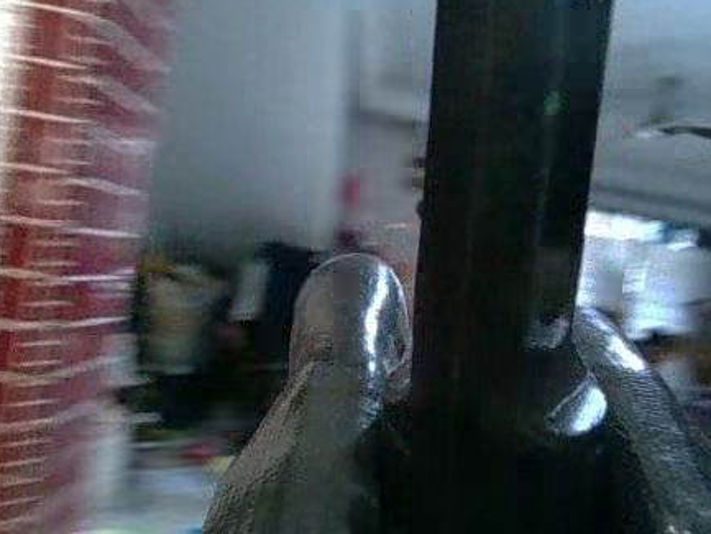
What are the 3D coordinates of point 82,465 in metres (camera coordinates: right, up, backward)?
(-0.321, -0.236, -0.813)

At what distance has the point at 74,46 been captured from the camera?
61.3 cm

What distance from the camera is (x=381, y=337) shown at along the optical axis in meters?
0.09

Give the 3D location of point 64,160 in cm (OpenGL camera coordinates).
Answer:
(-25.7, 9.4, -62.6)

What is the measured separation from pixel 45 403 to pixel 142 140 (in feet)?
0.99

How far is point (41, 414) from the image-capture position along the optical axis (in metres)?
0.68

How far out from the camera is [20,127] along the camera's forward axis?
0.62 meters

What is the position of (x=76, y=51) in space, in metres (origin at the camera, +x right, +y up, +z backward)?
(-0.241, 0.186, -0.614)

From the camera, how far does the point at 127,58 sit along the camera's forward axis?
2.287 feet

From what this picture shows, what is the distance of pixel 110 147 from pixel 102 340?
22.8 centimetres

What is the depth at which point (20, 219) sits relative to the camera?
0.62 m

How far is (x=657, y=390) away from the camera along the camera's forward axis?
2.53 inches

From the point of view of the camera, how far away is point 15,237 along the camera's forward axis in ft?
2.05

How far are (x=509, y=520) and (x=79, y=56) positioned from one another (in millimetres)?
647

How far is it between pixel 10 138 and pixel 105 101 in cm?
9.4

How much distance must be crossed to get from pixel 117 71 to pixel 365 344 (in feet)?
2.22

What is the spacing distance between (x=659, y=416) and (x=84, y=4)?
656 mm

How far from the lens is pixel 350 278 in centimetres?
10.0
